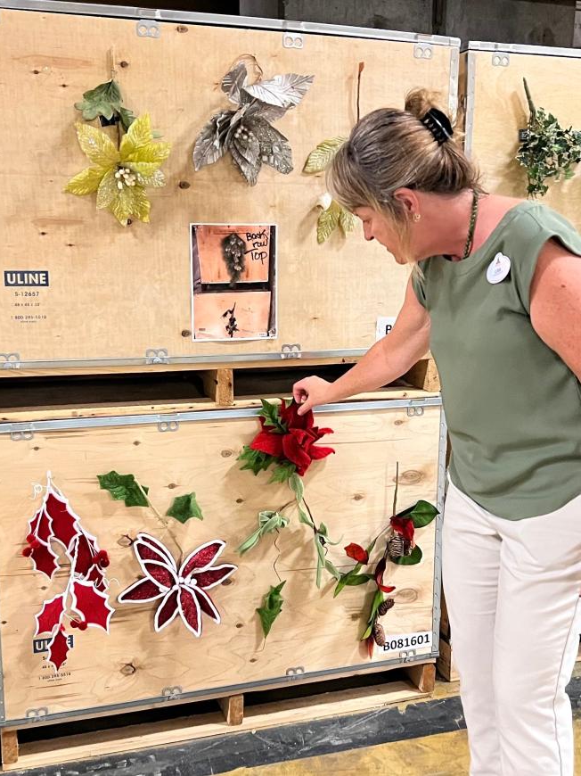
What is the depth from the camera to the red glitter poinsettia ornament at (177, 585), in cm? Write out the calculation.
Edges: (117, 601), (237, 567)
Real size across the view: about 33.7 cm
Apparent size = sqrt((237 - 117)^2 + (601 - 567)^2) = 125 px
Focal length: about 780 px
Distance = focal length * real size / apparent size = 780 * 33.7 / 125 = 210.3 cm
